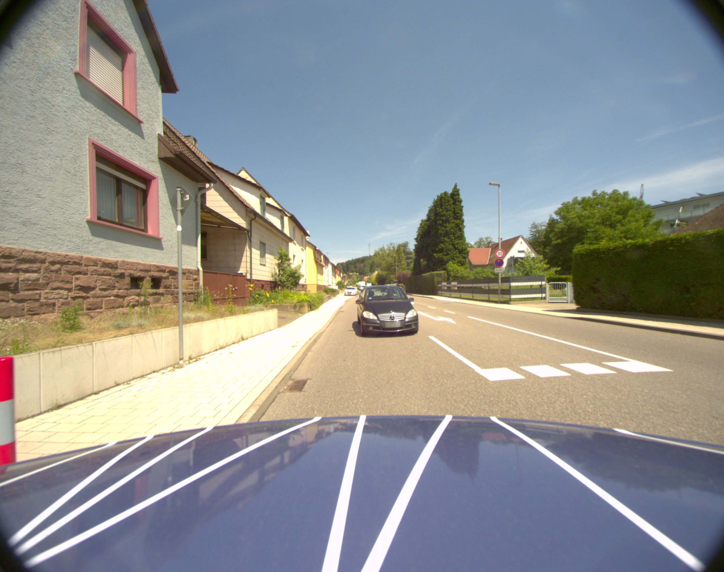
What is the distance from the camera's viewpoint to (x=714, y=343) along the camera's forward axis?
19.2 ft

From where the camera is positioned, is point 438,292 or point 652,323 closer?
point 652,323

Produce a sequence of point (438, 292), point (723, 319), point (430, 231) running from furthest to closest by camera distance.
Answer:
point (430, 231) → point (438, 292) → point (723, 319)

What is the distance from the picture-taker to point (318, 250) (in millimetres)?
39688

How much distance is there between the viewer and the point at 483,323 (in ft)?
33.2

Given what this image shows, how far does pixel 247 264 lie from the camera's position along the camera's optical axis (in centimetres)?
1299

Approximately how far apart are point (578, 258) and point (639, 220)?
44.7 m

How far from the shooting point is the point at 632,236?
3771 cm

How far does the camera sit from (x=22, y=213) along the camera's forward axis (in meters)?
4.22

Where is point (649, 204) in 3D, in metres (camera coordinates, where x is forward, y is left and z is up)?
(40.93, -46.11, 13.50)

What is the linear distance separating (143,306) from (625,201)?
59014mm

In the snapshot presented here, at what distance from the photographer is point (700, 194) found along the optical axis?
42.2 meters

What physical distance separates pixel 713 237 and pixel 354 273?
207 ft

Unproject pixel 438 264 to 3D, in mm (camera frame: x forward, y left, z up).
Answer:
(33450, -9902, 3243)

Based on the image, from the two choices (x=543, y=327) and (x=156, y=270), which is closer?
(x=156, y=270)

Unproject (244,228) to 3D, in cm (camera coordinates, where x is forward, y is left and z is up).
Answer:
(1281, 597, 306)

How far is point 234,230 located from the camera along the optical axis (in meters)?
12.6

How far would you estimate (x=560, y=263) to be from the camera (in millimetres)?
43819

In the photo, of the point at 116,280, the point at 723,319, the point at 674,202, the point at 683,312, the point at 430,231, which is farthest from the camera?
the point at 674,202

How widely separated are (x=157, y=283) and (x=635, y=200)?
58.9 metres

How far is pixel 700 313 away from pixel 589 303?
3.39 meters

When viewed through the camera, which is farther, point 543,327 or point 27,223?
point 543,327

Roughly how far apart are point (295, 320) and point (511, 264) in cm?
4171
